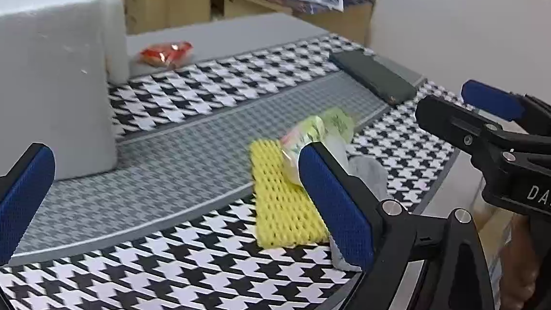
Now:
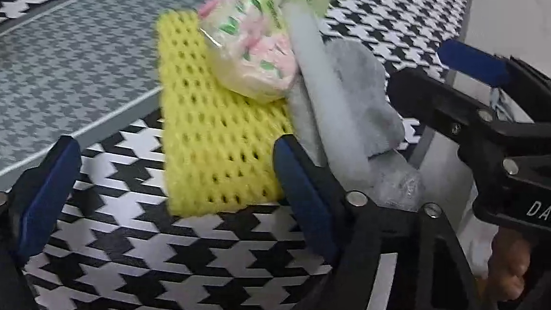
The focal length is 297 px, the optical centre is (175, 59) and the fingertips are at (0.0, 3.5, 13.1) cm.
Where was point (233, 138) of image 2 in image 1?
[294, 209]
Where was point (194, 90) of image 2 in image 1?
[273, 183]
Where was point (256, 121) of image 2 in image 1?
[306, 201]
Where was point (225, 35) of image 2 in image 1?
[294, 153]
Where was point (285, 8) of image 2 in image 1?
[326, 139]
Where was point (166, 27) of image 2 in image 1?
[256, 148]
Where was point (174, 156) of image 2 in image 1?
[262, 215]
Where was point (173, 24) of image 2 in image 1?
[261, 146]
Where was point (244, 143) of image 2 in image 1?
[299, 211]
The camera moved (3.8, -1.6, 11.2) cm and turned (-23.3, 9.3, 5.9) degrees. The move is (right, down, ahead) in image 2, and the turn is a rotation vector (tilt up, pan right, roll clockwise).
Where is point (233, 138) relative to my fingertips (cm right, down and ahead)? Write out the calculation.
Same point in image 1: (294, 209)
Lens distortion: too large to triangulate
Depth ≈ 12.3 cm
Right of the camera ≈ 2.5 cm
Down from the camera ≈ 3.4 cm
Offset = (right, down, depth) − fingertips = (2.5, 3.4, 12.3) − (0.0, 3.5, 13.1) = (2.5, -0.1, -0.8) cm
Would the fingertips close on that exact spot? maybe
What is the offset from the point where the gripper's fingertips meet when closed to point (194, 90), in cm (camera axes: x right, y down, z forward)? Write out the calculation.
Same point in image 1: (273, 183)
Lens distortion: too large to triangulate
Depth ≈ 13.6 cm
Right of the camera = (x − centre x) × depth ÷ focal length = (194 − 175) × 13.6 ÷ 297 = 0.9 cm
Down from the camera = (y − centre y) × depth ÷ focal length = (90 − 59) × 13.6 ÷ 297 = 1.4 cm
Offset = (right, down, depth) − fingertips = (0.9, 1.4, 13.6) − (0.0, 3.5, 13.1) = (0.9, -2.1, 0.5) cm
Would the fingertips close on that exact spot? no
